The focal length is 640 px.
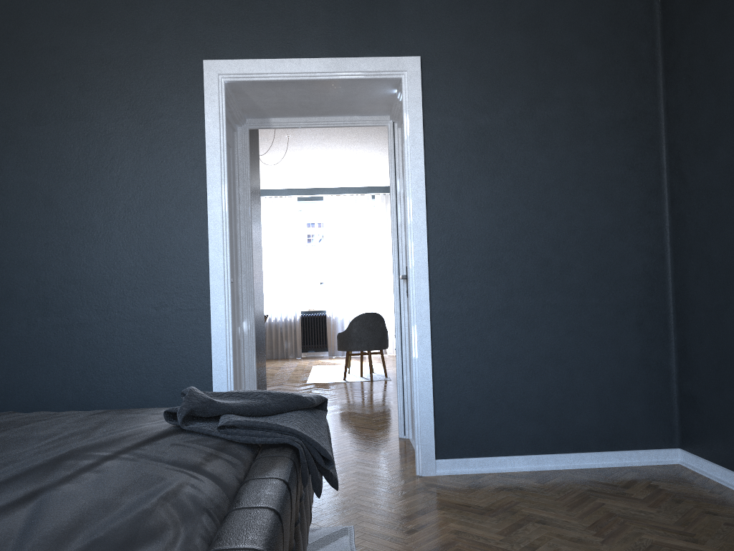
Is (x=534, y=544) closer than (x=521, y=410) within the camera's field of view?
Yes

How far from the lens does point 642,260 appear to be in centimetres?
353

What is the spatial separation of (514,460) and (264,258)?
7941 millimetres

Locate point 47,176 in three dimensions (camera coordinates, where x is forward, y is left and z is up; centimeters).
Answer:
(339, 171, 58)

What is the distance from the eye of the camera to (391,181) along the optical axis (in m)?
4.43

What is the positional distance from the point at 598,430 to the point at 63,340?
2.93 metres

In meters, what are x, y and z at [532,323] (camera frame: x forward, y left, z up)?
(3.49, -0.91, -0.21)

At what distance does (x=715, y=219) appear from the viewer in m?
3.11

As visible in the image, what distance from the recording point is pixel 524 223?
11.5 ft

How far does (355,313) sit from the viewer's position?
35.7 feet

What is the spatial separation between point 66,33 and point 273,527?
10.6 ft

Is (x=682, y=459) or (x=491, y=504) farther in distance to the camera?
(x=682, y=459)

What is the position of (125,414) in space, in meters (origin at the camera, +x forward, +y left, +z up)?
(2.05, 0.78, -0.41)

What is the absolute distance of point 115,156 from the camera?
341 centimetres

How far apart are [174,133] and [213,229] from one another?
571 mm

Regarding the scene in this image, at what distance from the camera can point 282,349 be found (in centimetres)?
1087

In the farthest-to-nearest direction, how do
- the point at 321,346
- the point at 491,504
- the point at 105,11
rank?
the point at 321,346 → the point at 105,11 → the point at 491,504

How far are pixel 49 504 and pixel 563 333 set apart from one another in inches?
113

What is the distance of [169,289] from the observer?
3409 mm

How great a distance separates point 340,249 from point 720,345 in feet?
26.8

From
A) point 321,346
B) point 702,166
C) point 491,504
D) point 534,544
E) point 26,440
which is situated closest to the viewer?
point 26,440

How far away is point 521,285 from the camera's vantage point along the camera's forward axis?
11.5 ft

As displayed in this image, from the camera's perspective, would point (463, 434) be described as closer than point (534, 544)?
No
